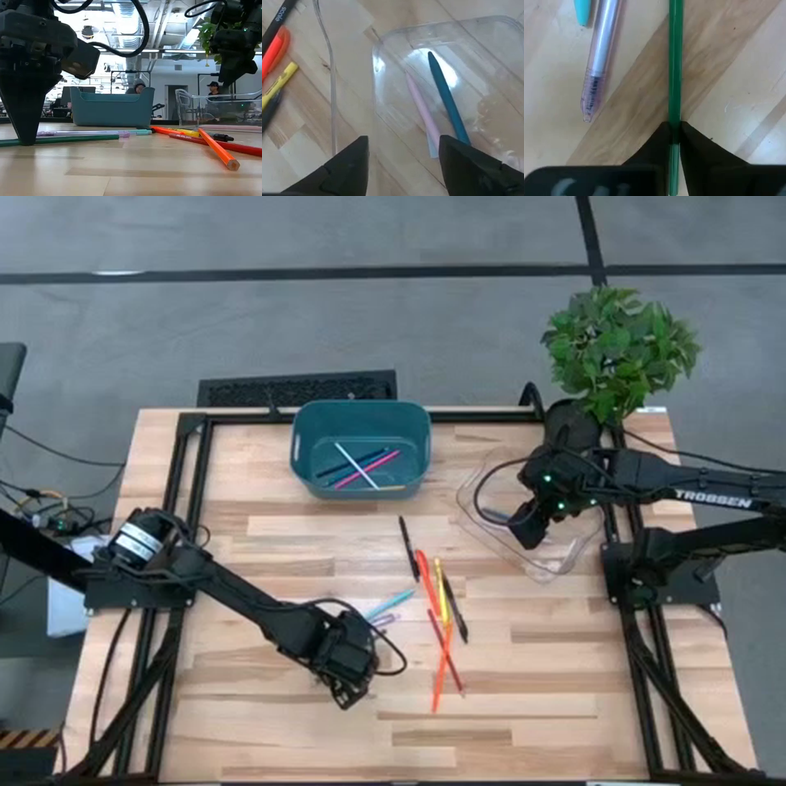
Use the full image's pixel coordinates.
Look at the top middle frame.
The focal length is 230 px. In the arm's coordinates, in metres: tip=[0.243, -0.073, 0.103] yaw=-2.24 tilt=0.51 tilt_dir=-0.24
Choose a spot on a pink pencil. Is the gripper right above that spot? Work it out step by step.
Pink pencil: at (422, 110)
Where the gripper would land: (420, 135)
Offset right in the picture ≈ 0.003 m
Offset up in the picture ≈ 0.024 m
Picture right, in the arm's axes = (cos(yaw), sin(yaw)) = (cos(-2.24), sin(-2.24)) = (-0.620, -0.784)
Picture up, in the arm's axes = (-sin(yaw), cos(yaw)) = (0.784, -0.620)
Move = offset right × picture right + offset up × picture up = 0.003 × (-0.620, -0.784) + 0.024 × (0.784, -0.620) = (0.017, -0.017) m
Goal = tip + move = (0.243, -0.073) + (0.017, -0.017) = (0.260, -0.090) m
Distance to move = √(0.017² + (-0.017)²) = 0.024 m
Lined up (within 0.02 m)? 0.024 ≥ 0.02, so no
